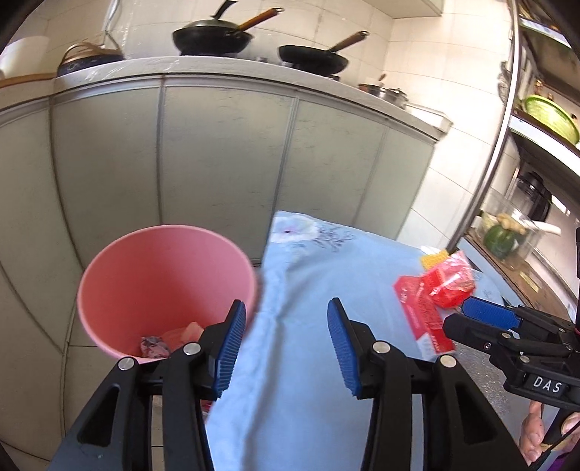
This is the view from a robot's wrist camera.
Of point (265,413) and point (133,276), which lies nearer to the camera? point (265,413)
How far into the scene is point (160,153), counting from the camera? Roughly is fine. 56 cm
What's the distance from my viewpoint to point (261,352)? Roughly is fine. 19 cm
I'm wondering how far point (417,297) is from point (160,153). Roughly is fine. 70 cm
